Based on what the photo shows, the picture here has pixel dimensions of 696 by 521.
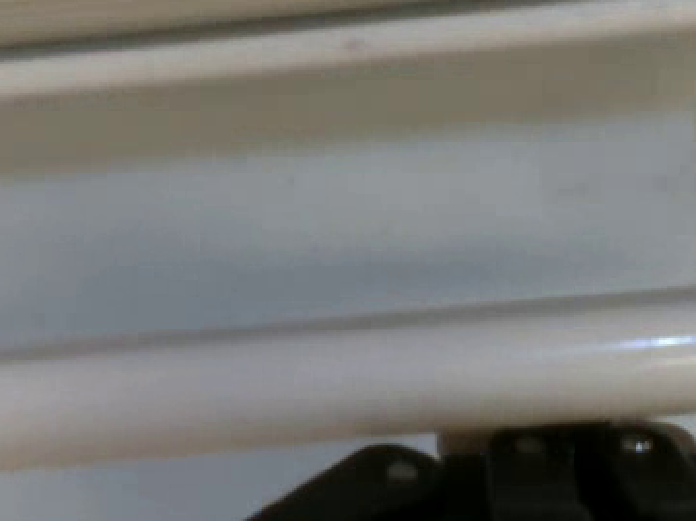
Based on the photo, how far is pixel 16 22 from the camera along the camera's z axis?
42.5 centimetres

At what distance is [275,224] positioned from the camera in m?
0.40

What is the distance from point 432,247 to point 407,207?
0.02 metres

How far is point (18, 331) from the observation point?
1.269 feet

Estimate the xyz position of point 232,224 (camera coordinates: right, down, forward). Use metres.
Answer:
(-0.039, -0.012, 0.398)

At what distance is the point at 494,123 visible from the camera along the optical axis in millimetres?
404

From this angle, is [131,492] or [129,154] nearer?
[131,492]

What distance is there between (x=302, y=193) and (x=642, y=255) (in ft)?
0.37

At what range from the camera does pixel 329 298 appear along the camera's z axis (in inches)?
15.02

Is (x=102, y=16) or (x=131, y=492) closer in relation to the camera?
(x=131, y=492)

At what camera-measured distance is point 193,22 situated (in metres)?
0.42

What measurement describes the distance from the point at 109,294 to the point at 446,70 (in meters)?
0.14

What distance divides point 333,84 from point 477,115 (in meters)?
0.05

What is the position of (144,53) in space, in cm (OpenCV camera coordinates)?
(-6.7, -6.8, 38.4)

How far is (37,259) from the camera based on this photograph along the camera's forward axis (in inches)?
15.71

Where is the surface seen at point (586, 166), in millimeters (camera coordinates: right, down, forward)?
(80, -32, 394)

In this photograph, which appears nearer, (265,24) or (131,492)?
(131,492)

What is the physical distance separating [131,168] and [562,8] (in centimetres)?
15.7

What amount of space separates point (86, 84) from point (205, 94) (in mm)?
50

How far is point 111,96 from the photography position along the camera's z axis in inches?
16.74

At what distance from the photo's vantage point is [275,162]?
1.336 ft
